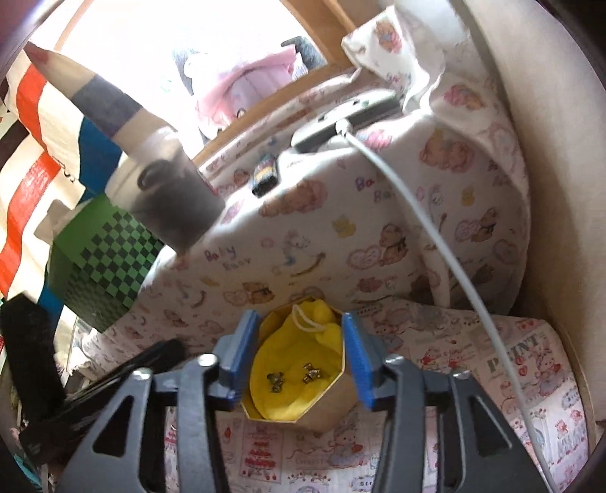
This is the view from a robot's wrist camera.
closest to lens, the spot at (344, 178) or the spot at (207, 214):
spot at (344, 178)
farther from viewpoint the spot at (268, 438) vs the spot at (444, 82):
spot at (268, 438)
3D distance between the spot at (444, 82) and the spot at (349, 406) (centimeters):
24.8
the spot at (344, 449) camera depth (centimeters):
13.2
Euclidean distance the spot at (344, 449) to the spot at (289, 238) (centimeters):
17.3
